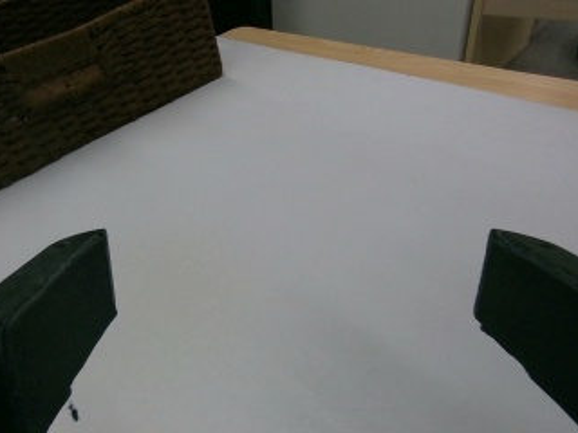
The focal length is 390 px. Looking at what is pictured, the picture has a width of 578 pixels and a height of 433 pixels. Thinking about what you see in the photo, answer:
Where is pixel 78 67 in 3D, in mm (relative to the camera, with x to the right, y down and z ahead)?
(-211, -149, 375)

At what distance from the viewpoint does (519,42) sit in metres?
1.684

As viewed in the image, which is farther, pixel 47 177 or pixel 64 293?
pixel 47 177

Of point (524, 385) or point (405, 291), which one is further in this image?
point (405, 291)

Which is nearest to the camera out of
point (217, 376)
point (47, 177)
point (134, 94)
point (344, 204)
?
point (217, 376)

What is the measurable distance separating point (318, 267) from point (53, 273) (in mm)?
199

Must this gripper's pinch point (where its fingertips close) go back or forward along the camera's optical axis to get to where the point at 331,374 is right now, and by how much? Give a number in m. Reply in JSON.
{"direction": "forward", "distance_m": 0.090}

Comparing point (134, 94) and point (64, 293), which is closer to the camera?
point (64, 293)

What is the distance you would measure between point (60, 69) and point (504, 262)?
414mm

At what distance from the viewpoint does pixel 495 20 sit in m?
1.418

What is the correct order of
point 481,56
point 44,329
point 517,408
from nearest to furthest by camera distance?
point 44,329
point 517,408
point 481,56

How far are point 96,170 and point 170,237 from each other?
0.144 meters

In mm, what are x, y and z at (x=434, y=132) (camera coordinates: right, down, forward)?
(124, -72, 349)

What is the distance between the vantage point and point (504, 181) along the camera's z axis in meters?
0.294

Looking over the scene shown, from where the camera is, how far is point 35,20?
527 millimetres

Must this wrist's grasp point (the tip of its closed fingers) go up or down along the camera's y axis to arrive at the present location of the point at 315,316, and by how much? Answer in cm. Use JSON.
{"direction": "down", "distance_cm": 5.1}

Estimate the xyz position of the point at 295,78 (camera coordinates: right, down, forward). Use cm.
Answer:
(0.7, -16.4, 46.9)

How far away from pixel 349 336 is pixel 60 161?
0.347m

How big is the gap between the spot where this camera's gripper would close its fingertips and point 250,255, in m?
0.160

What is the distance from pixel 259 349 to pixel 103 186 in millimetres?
229

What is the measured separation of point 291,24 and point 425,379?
1843 millimetres

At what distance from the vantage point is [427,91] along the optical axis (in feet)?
1.328

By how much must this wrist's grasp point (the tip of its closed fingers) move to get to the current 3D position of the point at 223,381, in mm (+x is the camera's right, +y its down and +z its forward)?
(-35, 81, 92)

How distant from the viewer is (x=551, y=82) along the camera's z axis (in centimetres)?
41.8

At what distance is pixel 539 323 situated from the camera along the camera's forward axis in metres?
0.082

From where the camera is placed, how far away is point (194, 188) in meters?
0.332

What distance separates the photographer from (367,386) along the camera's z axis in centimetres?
19.6
